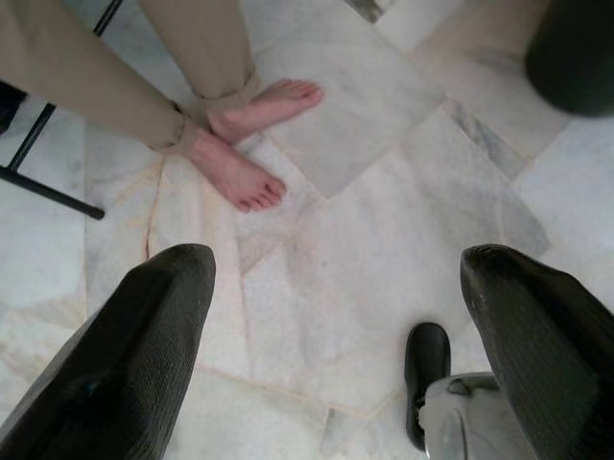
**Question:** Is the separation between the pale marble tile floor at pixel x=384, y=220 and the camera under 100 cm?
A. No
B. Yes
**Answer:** B

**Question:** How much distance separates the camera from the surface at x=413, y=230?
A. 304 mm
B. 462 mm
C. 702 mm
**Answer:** C

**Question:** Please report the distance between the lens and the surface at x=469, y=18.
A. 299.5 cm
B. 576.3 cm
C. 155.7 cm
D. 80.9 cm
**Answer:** D

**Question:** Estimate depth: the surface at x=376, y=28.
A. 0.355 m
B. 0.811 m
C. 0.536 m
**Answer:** B

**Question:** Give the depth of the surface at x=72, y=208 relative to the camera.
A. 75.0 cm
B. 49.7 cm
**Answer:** A

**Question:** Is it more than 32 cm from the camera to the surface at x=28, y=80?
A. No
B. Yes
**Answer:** B

